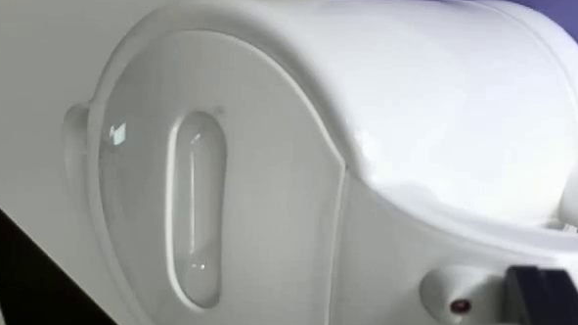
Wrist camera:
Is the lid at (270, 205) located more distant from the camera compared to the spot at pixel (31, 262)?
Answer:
Nope.
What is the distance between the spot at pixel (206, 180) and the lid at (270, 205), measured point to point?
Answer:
2.7 centimeters.
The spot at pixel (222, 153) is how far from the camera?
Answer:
21.5 centimeters.
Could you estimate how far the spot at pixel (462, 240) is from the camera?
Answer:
17.3 centimeters.
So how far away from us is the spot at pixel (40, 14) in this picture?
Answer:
61.9 centimeters.
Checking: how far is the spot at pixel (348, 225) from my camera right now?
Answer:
19.0 centimeters.
